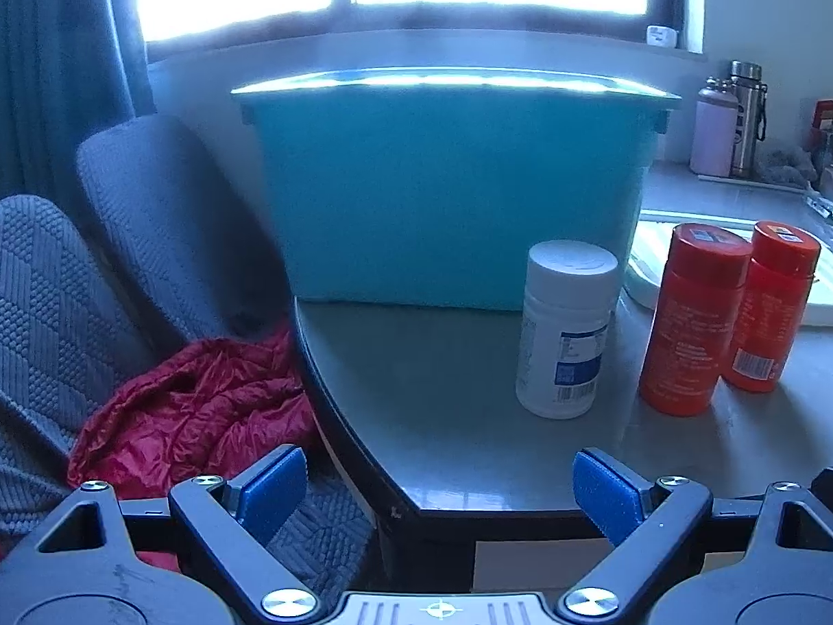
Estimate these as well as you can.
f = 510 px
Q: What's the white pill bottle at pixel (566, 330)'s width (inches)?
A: 2 in.
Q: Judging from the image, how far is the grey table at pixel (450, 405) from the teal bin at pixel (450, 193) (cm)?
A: 14 cm.
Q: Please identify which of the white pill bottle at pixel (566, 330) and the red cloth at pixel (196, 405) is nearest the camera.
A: The white pill bottle.
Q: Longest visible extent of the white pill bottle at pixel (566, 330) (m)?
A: 0.11 m.
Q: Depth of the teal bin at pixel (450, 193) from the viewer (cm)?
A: 34 cm.
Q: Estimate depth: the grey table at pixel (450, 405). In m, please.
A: 0.32 m.
